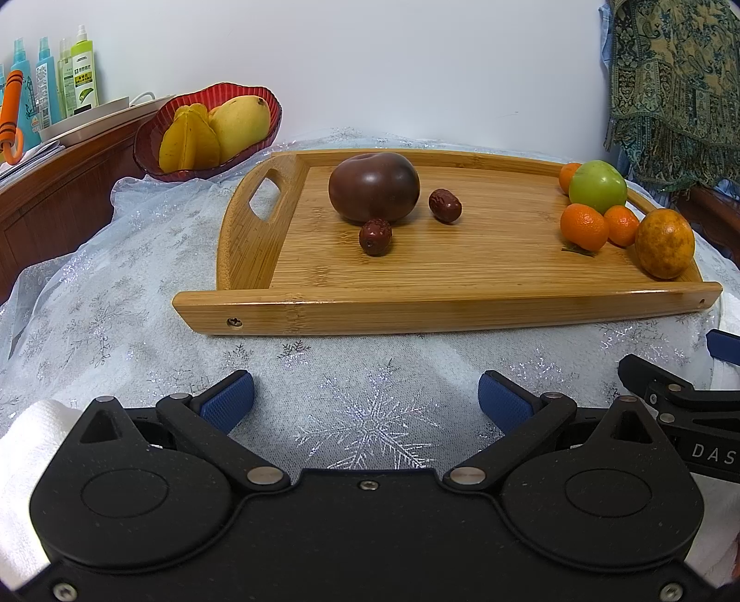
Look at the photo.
dist the green apple @ [597, 184] to the wooden tray @ [296, 272] (centimeters) = 26.1
the dark purple fruit @ [376, 233] breadth (centimeters) = 2.0
the green apple compared to the dark purple fruit @ [376, 233], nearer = dark purple fruit
